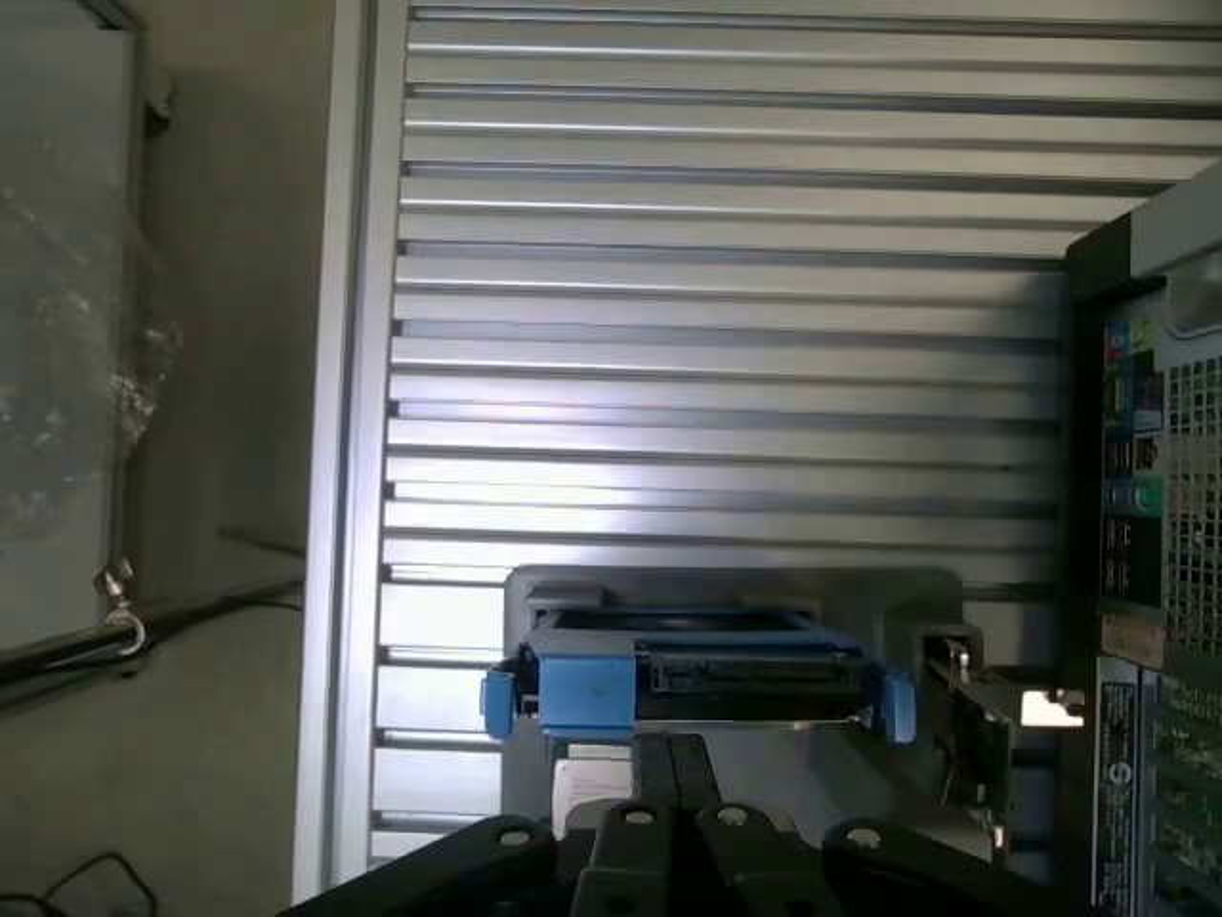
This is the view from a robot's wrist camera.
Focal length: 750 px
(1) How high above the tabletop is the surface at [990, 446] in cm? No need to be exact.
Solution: ~0 centimeters.
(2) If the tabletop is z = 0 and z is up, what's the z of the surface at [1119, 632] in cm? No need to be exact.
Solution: ~3 centimeters.
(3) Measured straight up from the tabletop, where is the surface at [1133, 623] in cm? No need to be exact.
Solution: ~3 centimeters.
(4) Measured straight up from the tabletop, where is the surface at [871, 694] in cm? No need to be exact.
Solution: ~15 centimeters.
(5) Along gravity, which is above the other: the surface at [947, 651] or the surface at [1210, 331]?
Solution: The surface at [1210, 331].
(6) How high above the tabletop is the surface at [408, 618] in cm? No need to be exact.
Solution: ~0 centimeters.
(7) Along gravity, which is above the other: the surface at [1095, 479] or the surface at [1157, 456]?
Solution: The surface at [1157, 456].
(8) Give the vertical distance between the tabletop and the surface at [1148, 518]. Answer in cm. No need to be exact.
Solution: ~4 centimeters.
